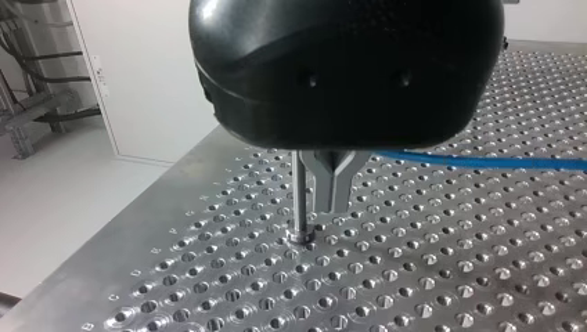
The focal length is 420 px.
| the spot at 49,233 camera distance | 1.370m. |
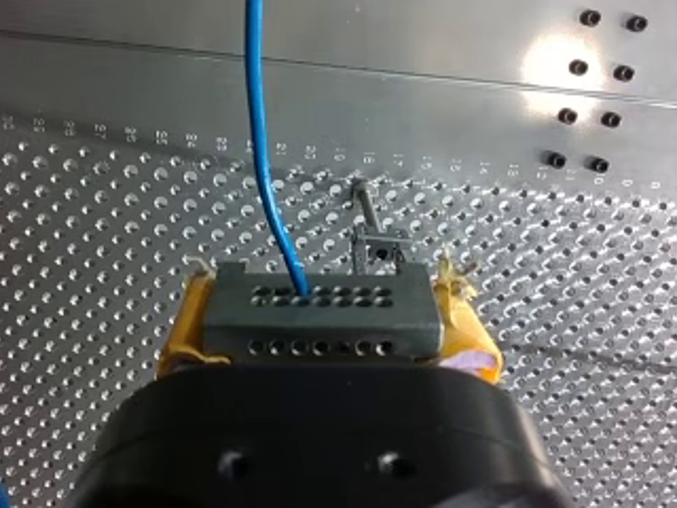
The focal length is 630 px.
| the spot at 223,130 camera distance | 0.421m. |
